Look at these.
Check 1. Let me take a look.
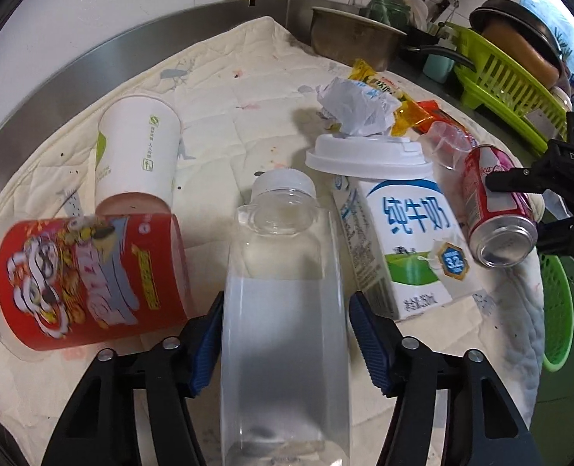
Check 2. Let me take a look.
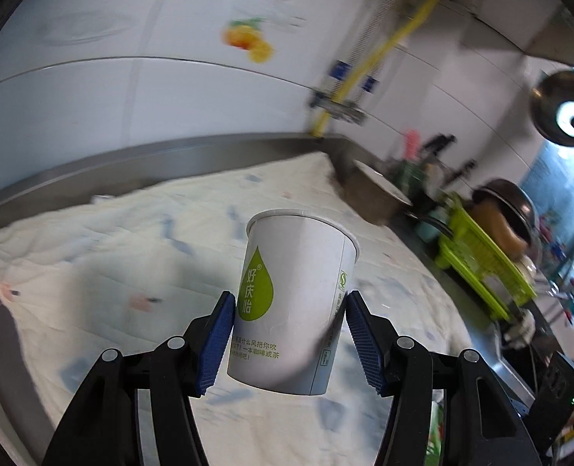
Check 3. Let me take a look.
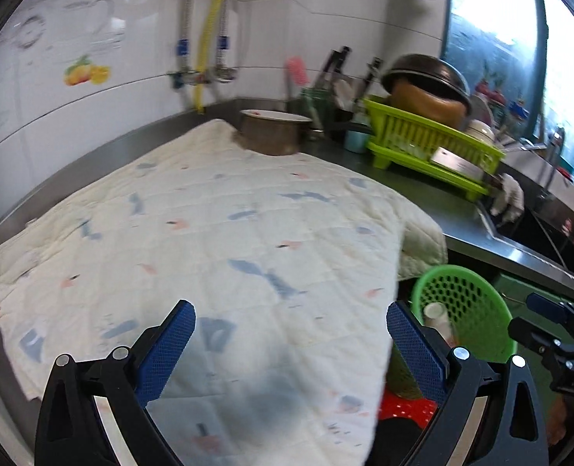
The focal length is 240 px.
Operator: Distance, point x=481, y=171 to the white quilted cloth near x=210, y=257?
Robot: 643 mm
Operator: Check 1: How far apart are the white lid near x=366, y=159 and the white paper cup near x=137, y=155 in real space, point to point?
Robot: 132 mm
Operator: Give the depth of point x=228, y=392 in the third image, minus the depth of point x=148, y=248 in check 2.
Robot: -93 mm
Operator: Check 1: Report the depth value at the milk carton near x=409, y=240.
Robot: 109 mm
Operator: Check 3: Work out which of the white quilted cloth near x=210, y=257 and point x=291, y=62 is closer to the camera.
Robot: the white quilted cloth near x=210, y=257
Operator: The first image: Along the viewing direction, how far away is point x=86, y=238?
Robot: 75 mm
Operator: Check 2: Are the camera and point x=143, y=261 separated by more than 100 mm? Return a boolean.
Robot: true
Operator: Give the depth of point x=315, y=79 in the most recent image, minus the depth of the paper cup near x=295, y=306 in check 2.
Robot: 665 mm
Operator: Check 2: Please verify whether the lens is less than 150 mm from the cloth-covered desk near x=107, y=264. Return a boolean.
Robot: false
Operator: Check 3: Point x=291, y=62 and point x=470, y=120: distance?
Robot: 549 mm
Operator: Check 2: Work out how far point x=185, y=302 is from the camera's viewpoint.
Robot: 242 mm
